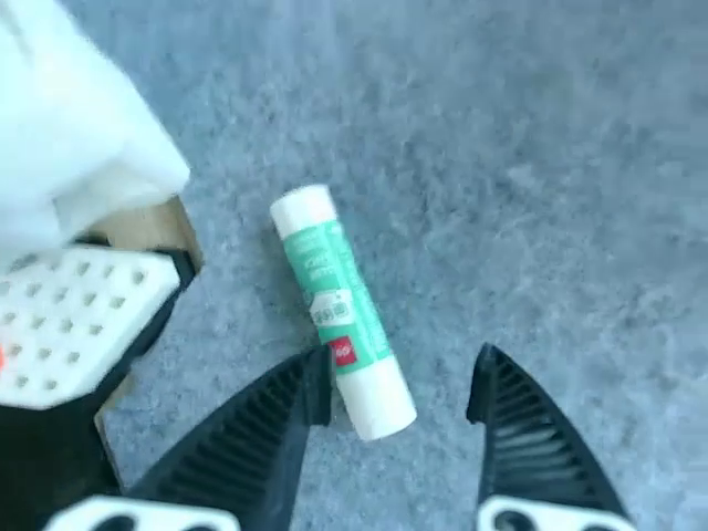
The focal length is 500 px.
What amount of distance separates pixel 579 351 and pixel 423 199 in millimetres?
75

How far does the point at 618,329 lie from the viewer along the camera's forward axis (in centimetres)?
17.2

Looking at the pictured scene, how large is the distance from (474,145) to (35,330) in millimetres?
153

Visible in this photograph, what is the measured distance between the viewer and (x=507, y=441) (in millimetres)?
93

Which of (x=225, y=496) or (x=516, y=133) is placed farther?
(x=516, y=133)

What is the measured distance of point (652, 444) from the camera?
6.64 inches

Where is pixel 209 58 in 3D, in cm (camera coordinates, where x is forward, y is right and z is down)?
(17.9, -5.6, -7.4)

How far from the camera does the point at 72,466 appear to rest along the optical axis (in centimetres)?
15.4

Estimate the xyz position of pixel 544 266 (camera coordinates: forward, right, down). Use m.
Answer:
(0.174, 0.062, 0.000)

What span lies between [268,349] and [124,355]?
1.75 inches

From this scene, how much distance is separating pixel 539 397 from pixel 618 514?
3.0 cm

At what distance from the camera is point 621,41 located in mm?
184

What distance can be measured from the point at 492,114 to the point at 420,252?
5.6 cm

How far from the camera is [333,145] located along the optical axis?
0.580ft

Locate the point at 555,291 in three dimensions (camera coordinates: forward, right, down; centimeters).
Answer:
(17.3, 6.5, 0.9)

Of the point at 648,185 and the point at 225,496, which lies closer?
the point at 225,496

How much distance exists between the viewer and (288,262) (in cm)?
17.2

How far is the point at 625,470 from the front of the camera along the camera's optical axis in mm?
169

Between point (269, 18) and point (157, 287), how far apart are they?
104 mm

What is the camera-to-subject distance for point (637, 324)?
172 mm
